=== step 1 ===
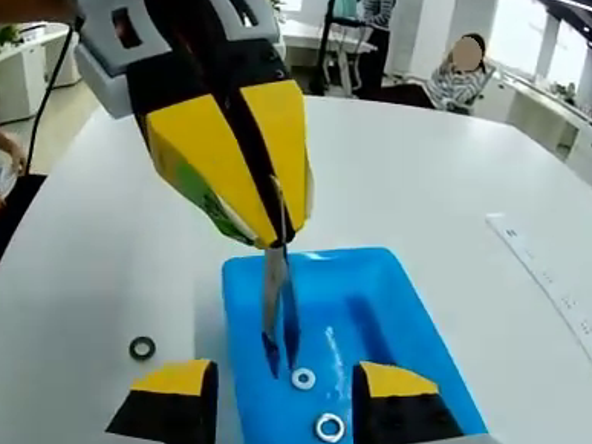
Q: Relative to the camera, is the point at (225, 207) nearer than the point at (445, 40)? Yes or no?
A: Yes.
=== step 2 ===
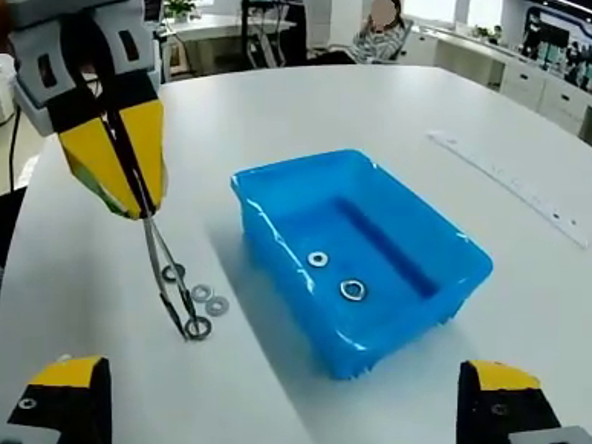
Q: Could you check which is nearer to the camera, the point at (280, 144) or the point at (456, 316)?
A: The point at (456, 316) sits closer.
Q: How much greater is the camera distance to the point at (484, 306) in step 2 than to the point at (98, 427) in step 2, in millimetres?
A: Around 154 millimetres deeper.
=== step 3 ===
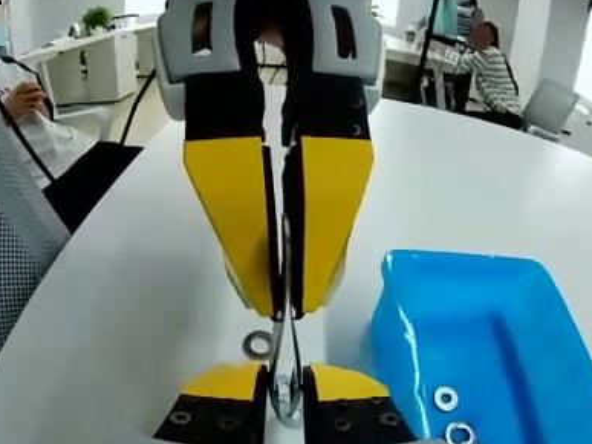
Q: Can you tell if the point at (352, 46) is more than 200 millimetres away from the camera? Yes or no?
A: No.
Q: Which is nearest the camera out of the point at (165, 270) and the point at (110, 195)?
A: Closer: the point at (165, 270)
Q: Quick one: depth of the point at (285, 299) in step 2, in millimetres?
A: 220 millimetres from the camera.
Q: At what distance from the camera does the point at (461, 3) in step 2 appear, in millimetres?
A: Estimated at 4178 millimetres.
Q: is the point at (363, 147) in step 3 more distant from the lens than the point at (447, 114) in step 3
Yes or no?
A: No.
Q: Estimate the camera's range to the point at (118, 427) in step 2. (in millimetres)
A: Depth: 136 millimetres.
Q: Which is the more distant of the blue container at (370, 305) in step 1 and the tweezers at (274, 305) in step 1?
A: The blue container.
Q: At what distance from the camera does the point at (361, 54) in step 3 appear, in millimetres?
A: Looks like 93 millimetres.
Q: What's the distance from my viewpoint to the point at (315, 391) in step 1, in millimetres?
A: That's 189 millimetres.
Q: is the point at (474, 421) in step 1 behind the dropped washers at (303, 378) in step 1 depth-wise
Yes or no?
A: No.
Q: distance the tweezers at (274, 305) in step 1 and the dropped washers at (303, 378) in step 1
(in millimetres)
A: They're about 113 millimetres apart.
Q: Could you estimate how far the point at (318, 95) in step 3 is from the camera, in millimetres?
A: The depth is 88 millimetres.
